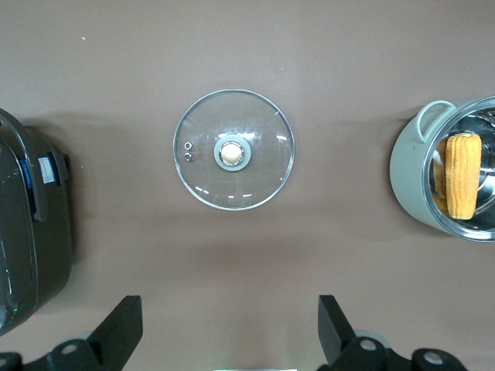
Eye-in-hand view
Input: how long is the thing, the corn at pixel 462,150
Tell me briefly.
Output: around 14.6 centimeters
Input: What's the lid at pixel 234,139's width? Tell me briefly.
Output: Somewhere near 23.8 centimeters.
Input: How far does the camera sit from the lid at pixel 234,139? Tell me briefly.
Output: 57.1 centimeters.
